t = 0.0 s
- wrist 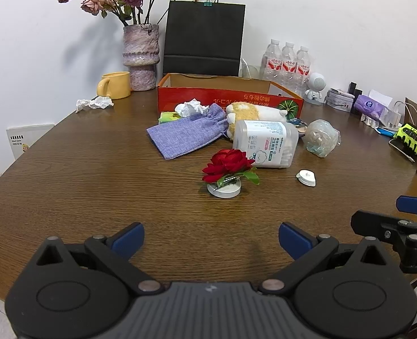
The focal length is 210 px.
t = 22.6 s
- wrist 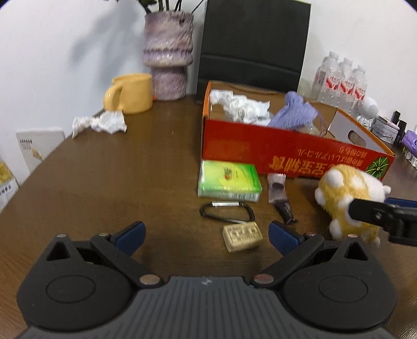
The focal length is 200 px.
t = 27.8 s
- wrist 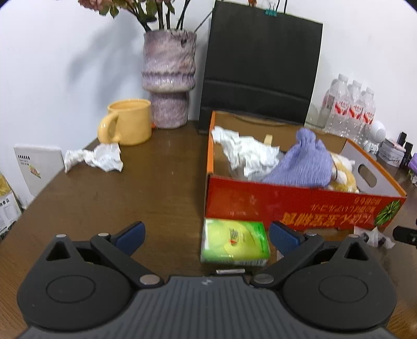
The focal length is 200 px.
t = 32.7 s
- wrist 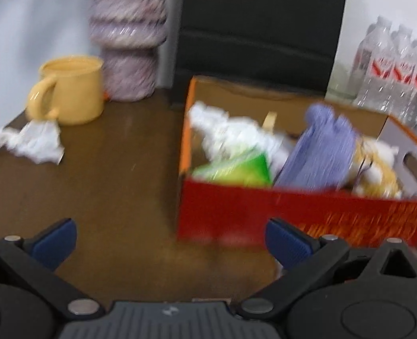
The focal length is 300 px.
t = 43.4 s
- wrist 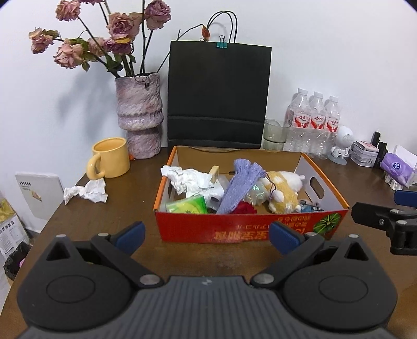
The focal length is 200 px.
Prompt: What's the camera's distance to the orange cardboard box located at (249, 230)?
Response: Approximately 286 mm.

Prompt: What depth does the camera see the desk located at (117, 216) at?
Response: Approximately 347 mm.

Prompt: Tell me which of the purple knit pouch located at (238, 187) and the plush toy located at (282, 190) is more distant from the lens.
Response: The plush toy.

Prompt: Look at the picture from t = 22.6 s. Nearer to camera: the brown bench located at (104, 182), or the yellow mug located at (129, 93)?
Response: The brown bench.

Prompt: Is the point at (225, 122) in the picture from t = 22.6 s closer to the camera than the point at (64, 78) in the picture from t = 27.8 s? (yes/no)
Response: Yes.

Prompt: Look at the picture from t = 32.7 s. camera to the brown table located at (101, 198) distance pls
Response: Approximately 276 mm.

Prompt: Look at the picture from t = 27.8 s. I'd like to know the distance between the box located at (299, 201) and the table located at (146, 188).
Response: Approximately 203 mm.

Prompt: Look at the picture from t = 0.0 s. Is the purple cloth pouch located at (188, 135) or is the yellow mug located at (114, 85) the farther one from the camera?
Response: The yellow mug.

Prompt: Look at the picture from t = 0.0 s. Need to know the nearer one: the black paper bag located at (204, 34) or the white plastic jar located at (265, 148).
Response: The white plastic jar.

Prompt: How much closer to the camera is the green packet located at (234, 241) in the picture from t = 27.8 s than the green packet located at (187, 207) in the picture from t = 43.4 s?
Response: 131 mm.

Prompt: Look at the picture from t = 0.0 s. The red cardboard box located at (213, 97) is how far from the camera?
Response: Approximately 423 mm.

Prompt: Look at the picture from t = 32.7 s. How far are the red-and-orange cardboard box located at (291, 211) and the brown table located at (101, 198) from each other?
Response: Approximately 177 mm.

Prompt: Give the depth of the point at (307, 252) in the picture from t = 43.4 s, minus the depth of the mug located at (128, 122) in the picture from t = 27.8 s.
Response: -273 mm.

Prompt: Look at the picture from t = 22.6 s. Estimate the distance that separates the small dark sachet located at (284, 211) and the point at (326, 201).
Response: Approximately 50 mm.

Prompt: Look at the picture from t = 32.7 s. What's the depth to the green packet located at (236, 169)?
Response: Approximately 256 mm.

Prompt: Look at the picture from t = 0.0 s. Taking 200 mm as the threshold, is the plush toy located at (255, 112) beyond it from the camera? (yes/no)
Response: Yes.

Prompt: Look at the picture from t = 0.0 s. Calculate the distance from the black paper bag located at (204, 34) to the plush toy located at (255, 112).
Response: Approximately 409 mm.

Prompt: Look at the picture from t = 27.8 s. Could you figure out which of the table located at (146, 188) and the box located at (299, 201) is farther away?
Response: The table.

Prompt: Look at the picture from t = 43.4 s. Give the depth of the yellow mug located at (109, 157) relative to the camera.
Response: Approximately 432 mm.

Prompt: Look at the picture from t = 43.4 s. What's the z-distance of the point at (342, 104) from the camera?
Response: Approximately 548 mm.

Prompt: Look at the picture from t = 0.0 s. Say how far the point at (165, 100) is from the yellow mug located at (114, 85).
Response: Approximately 267 mm.

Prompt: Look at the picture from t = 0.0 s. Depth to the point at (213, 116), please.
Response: Approximately 370 mm.

